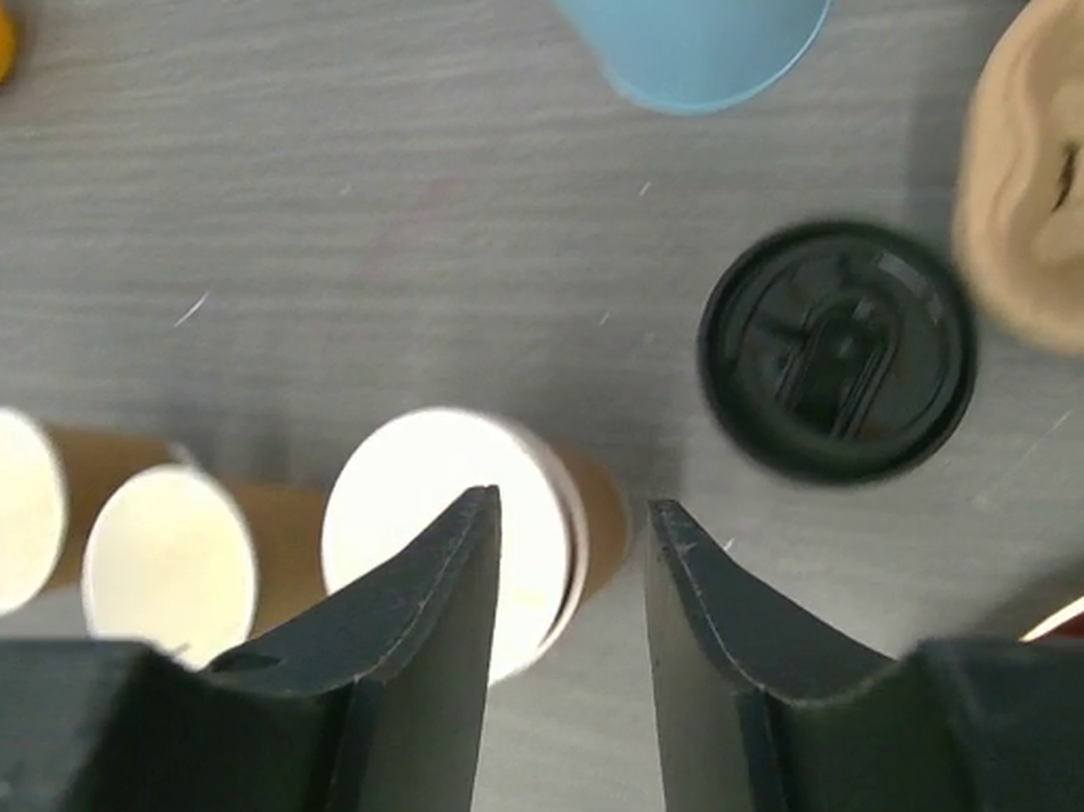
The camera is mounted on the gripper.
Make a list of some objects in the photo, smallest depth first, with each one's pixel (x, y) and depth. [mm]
- cardboard cup carrier: [566, 530]; 248 mm
- black plastic lid: [829, 351]; 257 mm
- brown paper cup: [599, 511]; 303 mm
- brown paper cup: [195, 566]; 313 mm

